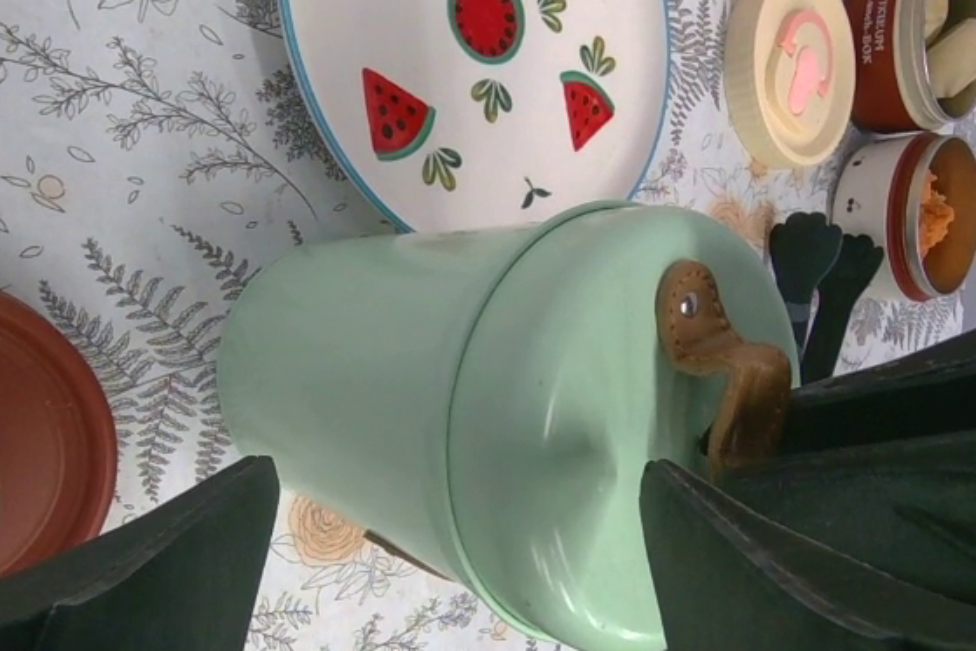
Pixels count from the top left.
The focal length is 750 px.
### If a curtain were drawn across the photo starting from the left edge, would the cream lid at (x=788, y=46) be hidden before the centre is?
no

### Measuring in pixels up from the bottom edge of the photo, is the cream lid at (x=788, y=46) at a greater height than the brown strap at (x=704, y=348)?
yes

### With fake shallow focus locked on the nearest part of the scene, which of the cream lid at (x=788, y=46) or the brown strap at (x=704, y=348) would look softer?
the cream lid

